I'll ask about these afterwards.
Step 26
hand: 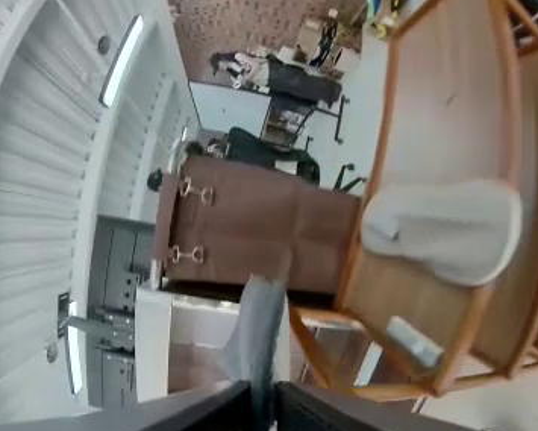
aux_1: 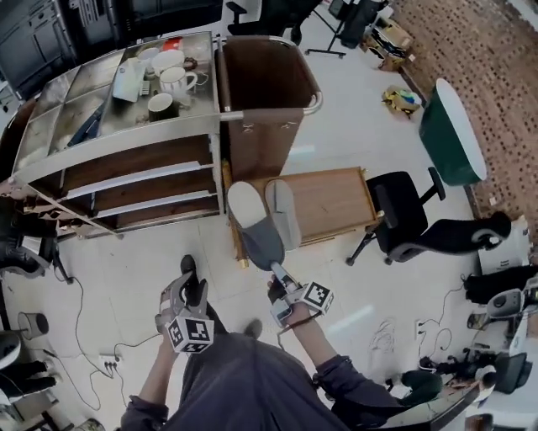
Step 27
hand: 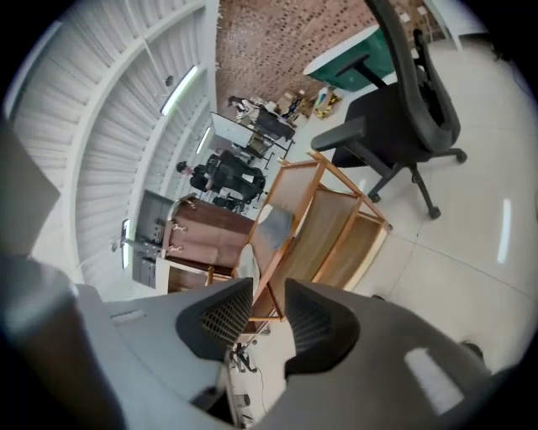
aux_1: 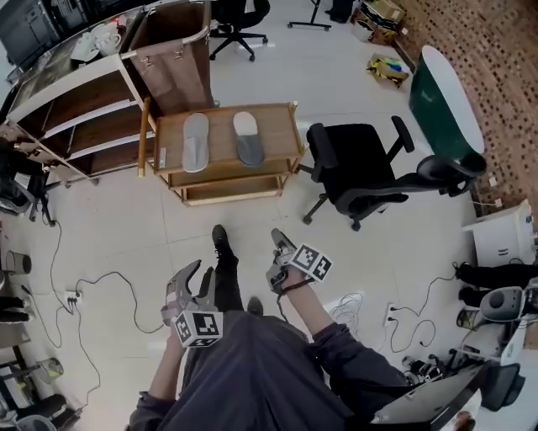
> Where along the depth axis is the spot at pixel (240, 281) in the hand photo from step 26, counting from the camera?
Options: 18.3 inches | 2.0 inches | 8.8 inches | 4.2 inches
18.3 inches
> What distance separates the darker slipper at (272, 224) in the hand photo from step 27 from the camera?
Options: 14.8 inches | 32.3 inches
14.8 inches
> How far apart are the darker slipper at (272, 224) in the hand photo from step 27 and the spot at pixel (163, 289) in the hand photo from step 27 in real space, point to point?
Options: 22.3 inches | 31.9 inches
31.9 inches
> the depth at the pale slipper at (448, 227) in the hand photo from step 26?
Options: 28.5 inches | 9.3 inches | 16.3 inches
9.3 inches
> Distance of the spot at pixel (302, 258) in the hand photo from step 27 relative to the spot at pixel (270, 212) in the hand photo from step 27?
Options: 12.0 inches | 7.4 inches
12.0 inches
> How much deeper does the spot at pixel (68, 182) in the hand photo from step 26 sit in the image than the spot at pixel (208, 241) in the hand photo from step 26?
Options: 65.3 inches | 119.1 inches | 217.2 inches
65.3 inches
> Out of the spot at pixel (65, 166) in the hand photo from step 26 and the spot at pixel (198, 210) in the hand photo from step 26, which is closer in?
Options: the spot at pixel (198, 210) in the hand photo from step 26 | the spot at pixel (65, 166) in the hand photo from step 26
the spot at pixel (198, 210) in the hand photo from step 26
